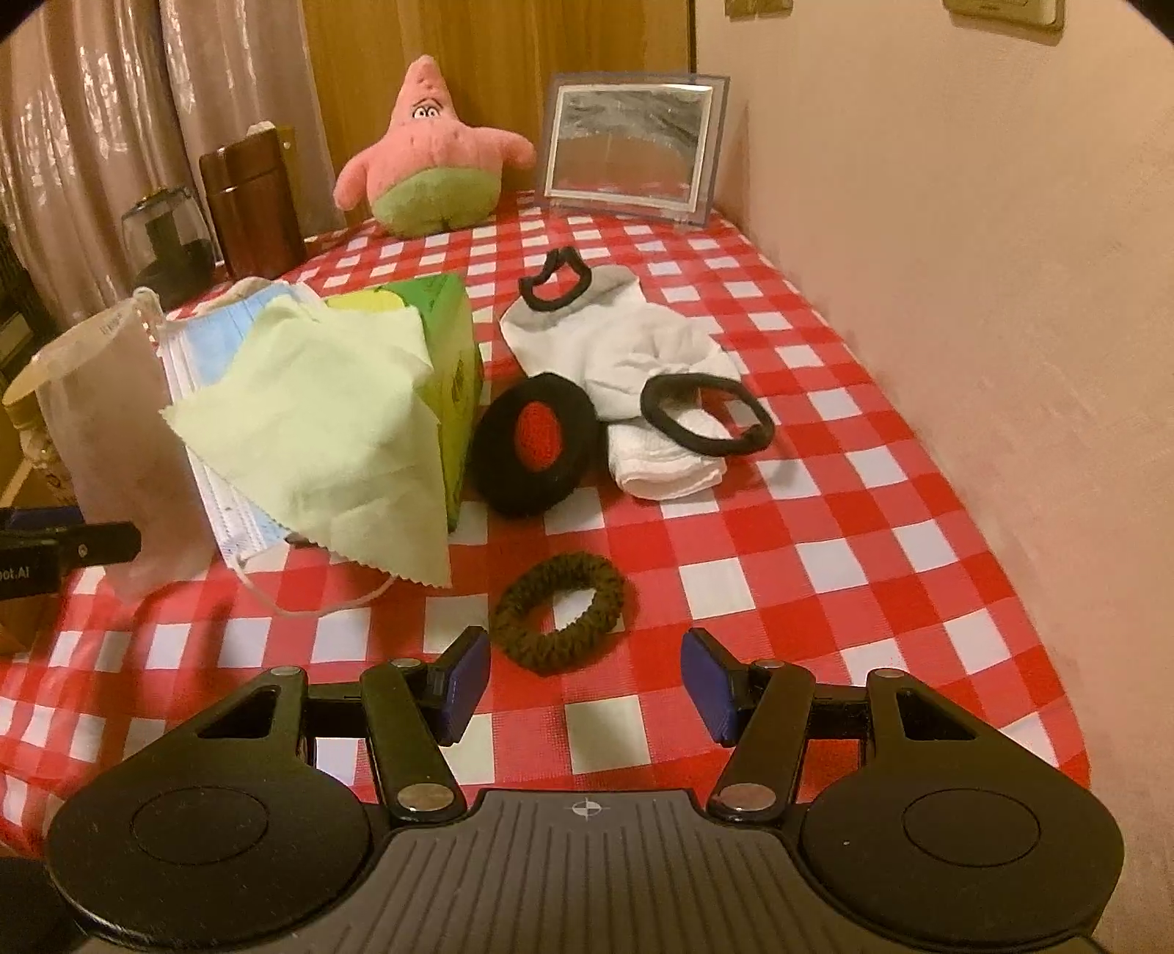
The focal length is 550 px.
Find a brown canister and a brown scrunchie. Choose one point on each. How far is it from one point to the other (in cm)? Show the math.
Brown canister: pixel (246, 180), depth ≈ 47.5 cm
Brown scrunchie: pixel (544, 654), depth ≈ 20.3 cm
Difference across the image ≈ 59.0 cm
Depth difference = 47.5 - 20.3 = 27.2 cm
Straight-line distance = √(difference across the image² + depth difference²) = √(59.0² + 27.2²) = 65.0 cm
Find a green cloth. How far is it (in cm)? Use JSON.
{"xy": [315, 422], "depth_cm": 18.1}
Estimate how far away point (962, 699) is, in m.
0.175
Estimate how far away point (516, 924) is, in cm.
3.8
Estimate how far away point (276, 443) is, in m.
0.186
